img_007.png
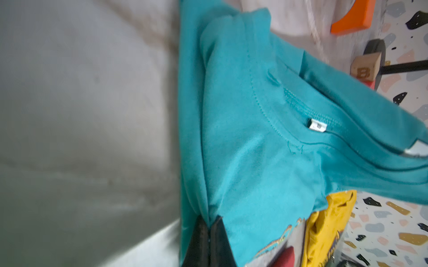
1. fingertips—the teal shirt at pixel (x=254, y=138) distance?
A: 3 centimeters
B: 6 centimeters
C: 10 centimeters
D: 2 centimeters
B: 6 centimeters
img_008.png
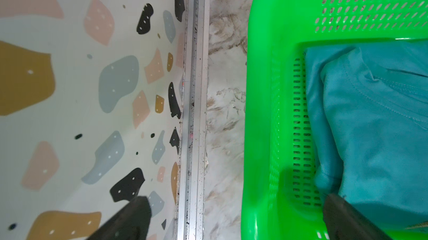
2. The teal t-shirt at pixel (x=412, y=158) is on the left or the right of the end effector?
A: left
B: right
B: right
